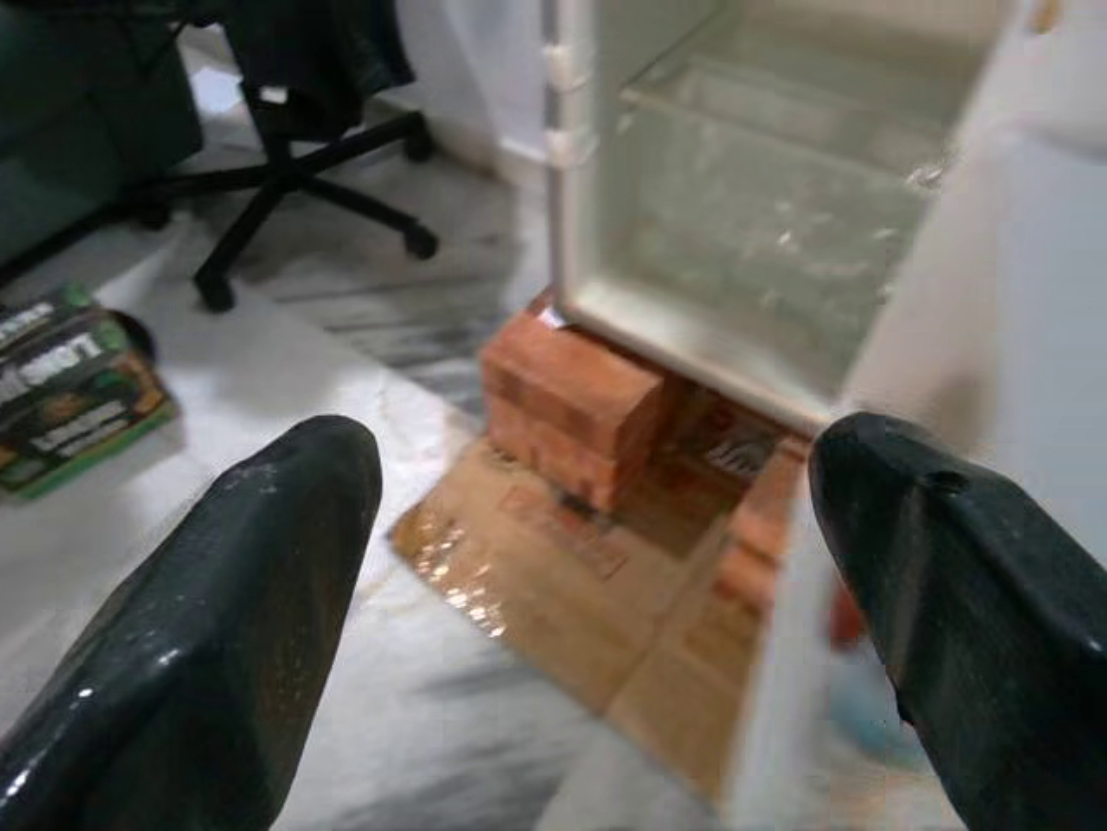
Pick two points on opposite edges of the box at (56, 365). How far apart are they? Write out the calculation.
Physical span ~ 23.5 cm
Opposite edges: (31, 303), (95, 462)
Apparent span = sqrt((95 - 31)**2 + (462 - 303)**2) = 171 px
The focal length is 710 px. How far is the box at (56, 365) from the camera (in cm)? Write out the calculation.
Distance = focal length * physical span / apparent span = 710 * 23.5 / 171 = 97.6 cm
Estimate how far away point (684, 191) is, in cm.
74.0
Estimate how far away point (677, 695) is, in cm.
79.2
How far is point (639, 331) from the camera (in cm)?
79.7
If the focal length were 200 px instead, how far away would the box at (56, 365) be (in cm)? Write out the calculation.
Distance = focal length * physical span / apparent span = 200 * 23.5 / 171 = 27.5 cm
